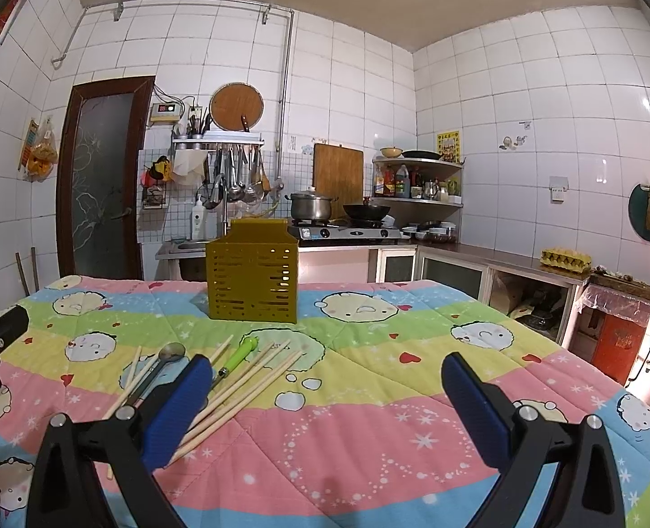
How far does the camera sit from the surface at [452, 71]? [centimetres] The depth is 185.1 cm.
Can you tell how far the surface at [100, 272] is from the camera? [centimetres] Estimated at 138.4 cm.
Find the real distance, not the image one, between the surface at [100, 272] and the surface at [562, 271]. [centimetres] I get 269.0 cm.
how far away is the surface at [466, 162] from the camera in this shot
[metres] About 1.930 m.
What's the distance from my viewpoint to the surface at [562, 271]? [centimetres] I'd estimate 102.3 cm.
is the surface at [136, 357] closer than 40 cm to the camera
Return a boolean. True
